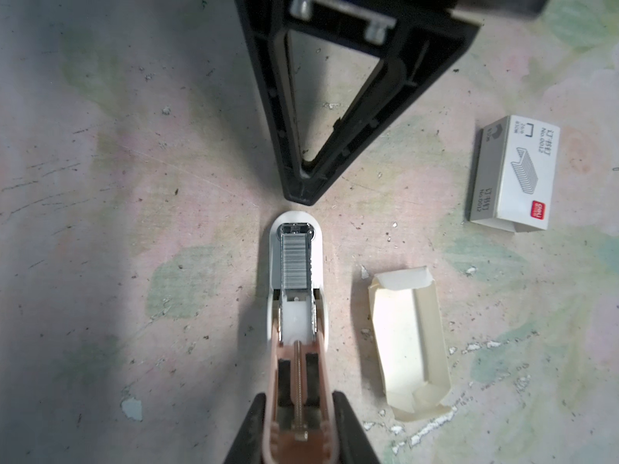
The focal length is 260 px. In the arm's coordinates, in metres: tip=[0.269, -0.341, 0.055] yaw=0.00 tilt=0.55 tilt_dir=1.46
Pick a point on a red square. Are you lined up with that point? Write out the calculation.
Red square: at (538, 207)
Going straight down, the gripper lands at: (295, 404)
Offset right in the picture ≈ 0.132 m
Offset up in the picture ≈ 0.076 m
Picture right, in the arm's axes = (cos(yaw), sin(yaw)) = (cos(0.00), sin(0.00)) = (1.000, 0.000)
Picture up, in the arm's axes = (-sin(yaw), cos(yaw)) = (0.000, 1.000)
Move = offset right · picture right + offset up · picture up = 0.132 · (1.000, 0.000) + 0.076 · (0.000, 1.000) = (0.132, 0.076) m
New position = tip + move = (0.269, -0.341) + (0.132, 0.076) = (0.401, -0.265) m
Length of the move = √(0.132² + 0.076²) = 0.152 m
Lined up (within 0.02 m)? 0.152 ≥ 0.02, so no
